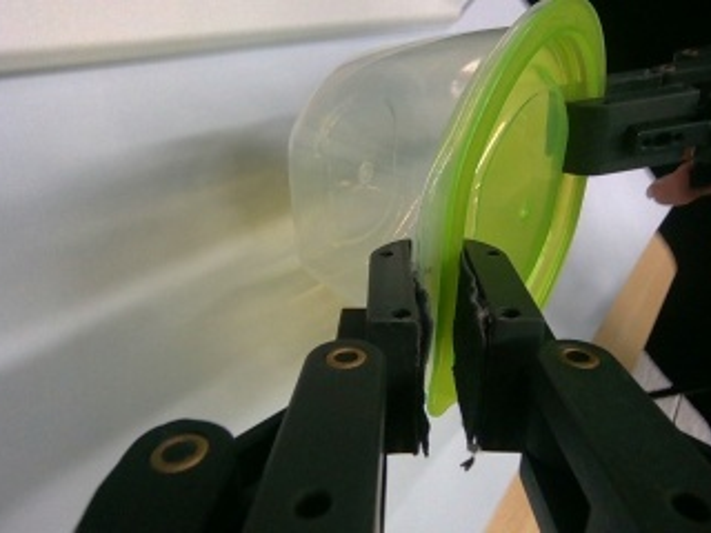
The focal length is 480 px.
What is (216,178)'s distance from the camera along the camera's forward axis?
0.190m

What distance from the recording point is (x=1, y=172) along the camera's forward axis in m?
0.150

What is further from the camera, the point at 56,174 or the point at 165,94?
the point at 165,94

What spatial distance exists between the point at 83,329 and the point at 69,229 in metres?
0.032

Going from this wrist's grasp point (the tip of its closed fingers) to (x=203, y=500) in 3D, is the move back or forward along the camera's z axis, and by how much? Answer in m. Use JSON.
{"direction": "back", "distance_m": 0.062}

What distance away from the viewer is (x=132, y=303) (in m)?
0.155

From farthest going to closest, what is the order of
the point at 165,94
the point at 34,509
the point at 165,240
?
the point at 165,94 > the point at 165,240 > the point at 34,509

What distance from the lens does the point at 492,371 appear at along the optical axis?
0.073 m

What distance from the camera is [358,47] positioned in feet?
0.913

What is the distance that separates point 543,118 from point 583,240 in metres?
0.216

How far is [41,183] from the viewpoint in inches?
6.11

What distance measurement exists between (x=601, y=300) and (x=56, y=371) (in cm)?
30.2

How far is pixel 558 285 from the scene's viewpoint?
0.292 metres

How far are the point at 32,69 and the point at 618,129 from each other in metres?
0.191

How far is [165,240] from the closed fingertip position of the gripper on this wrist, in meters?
0.101

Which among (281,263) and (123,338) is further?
(281,263)

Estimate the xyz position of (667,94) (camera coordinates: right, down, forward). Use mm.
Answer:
(97, -53, 142)

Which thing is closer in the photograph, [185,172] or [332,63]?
[185,172]

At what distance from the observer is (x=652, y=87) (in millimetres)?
160

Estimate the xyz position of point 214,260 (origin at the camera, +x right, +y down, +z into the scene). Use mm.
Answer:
(-50, -2, 176)

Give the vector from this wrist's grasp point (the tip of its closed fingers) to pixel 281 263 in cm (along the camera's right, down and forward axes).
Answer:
(-4.6, -0.9, 7.8)

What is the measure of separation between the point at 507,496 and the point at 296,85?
0.223m

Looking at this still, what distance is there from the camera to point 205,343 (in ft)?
0.531

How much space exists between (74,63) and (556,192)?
173mm

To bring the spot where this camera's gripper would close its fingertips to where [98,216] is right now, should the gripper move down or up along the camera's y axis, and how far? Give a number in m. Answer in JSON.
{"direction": "up", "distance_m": 0.024}

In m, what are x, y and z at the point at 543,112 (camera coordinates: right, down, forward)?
(0.057, -0.047, 0.143)

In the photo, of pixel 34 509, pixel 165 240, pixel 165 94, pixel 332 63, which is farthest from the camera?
pixel 332 63
